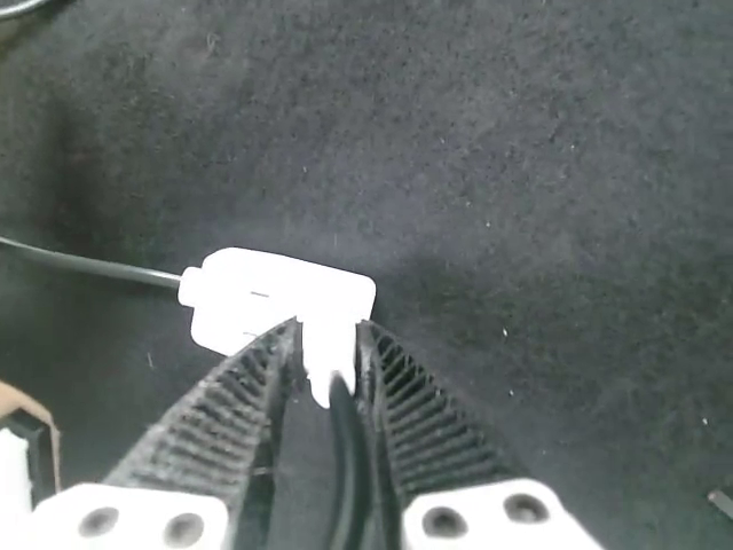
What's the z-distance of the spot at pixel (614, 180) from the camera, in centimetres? 14.2 centimetres.
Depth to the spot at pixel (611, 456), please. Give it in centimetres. 15.6 centimetres.
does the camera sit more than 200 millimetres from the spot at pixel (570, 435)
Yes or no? No.
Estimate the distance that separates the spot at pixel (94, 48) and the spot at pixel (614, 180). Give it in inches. 6.0 inches.
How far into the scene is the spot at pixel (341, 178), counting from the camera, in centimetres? 15.1 centimetres.
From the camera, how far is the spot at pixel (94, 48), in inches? 6.0 inches.
